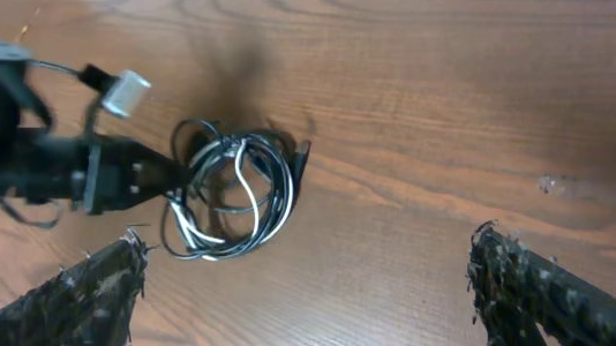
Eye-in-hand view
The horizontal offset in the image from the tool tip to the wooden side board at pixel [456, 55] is one hundred fifty-four millimetres to the right.
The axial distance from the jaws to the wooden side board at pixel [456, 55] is two hundred ninety-two millimetres.
